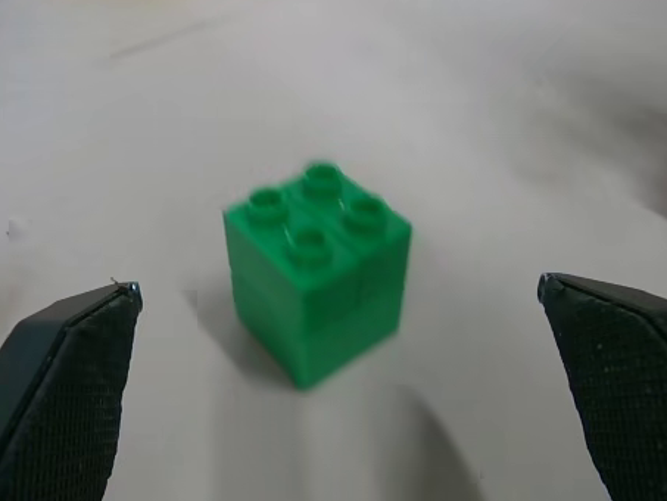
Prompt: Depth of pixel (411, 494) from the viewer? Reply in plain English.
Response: Its depth is about 12.3 cm.

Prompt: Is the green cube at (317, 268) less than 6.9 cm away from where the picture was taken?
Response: No

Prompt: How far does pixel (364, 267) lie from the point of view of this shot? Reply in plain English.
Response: Roughly 12.6 cm.

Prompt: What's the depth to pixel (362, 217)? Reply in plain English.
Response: That's 13.0 cm.

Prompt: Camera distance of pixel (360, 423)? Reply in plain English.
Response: Estimated at 13.6 cm.

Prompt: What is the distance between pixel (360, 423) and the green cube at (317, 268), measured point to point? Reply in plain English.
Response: About 4.1 cm.

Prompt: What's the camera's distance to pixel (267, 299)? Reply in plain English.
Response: Estimated at 13.2 cm.

